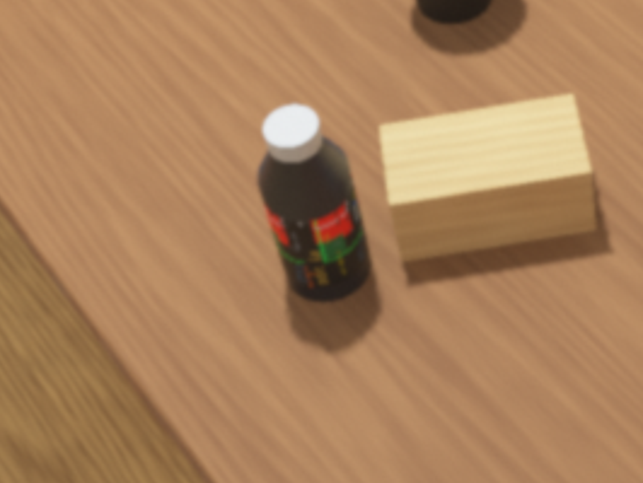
> Which one is more in the foreground, the bottle near <313, 208> or point <448, 20>?
Options: the bottle near <313, 208> | point <448, 20>
the bottle near <313, 208>
> Check: point <276, 172> nearer than 200cm to camera?
Options: No | Yes
Yes
> Compared with point <366, 146>, is point <296, 187> farther from the camera?
Options: No | Yes
No
> In this photo, does point <557, 228> lie less than 200cm from the point the shot was taken from?
Options: No | Yes
Yes
> Looking at this photo, what's the depth of point <276, 138>?
Options: 165.0cm | 527.7cm | 92.3cm | 295.1cm
92.3cm
> What's the depth of point <588, 225> in this frame?
Options: 62.9cm | 100.4cm
100.4cm
> Estimate the real-world distance between the bottle near <313, 208> and point <296, 187>. [centimetres]
1.6cm
